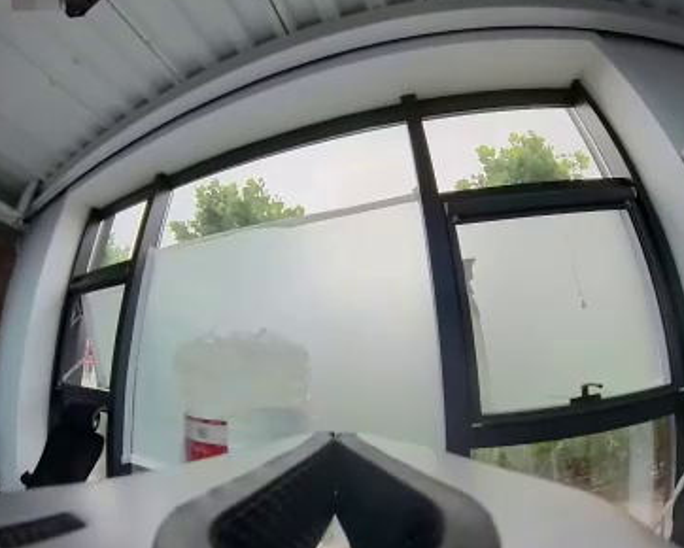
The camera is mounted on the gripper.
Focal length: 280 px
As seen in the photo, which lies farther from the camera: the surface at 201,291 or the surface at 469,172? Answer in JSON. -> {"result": "surface at 201,291"}
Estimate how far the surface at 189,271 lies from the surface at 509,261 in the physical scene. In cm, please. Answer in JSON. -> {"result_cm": 152.2}
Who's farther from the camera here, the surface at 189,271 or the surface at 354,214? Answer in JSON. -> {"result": "surface at 189,271"}
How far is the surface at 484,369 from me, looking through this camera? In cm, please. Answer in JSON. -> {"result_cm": 85.6}
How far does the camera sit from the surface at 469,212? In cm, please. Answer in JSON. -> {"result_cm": 103.9}
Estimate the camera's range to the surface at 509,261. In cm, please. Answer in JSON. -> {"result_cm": 95.4}
